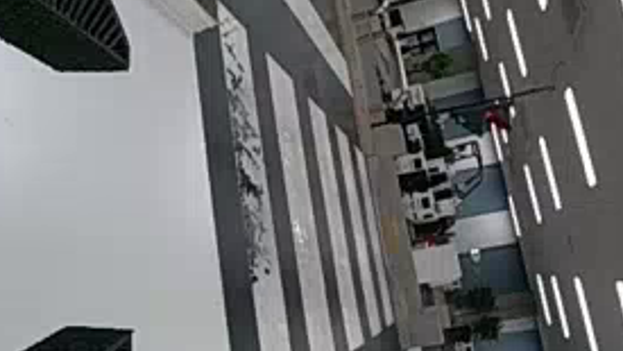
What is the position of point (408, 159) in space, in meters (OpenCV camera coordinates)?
(1.822, -0.291, 9.261)

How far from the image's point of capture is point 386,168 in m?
7.57

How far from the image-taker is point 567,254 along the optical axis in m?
8.19

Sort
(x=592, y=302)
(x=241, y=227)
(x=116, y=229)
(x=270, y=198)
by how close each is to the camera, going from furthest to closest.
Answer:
(x=592, y=302) → (x=270, y=198) → (x=241, y=227) → (x=116, y=229)

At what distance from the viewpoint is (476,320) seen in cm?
1388.3

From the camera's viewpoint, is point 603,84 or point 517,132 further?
point 517,132

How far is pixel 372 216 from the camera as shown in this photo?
6242mm

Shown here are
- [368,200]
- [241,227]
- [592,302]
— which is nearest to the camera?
[241,227]

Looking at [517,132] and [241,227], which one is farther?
[517,132]

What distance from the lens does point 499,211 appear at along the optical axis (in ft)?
47.16

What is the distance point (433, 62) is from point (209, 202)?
1493.5 centimetres

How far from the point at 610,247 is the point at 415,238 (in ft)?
13.72

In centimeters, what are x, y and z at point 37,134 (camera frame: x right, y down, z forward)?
(-22.7, -3.4, 40.8)

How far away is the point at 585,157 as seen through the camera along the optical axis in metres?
5.97

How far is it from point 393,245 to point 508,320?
8.55 meters

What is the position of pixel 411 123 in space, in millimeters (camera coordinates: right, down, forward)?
(1745, -908, 8689)

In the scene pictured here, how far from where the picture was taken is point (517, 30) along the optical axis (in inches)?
335.32

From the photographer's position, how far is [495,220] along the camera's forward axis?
14.36 meters

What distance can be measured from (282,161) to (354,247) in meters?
1.82

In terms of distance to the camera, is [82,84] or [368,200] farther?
[368,200]

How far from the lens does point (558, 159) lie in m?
7.58

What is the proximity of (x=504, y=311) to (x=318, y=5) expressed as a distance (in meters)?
11.17

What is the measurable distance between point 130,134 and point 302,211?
3.02m
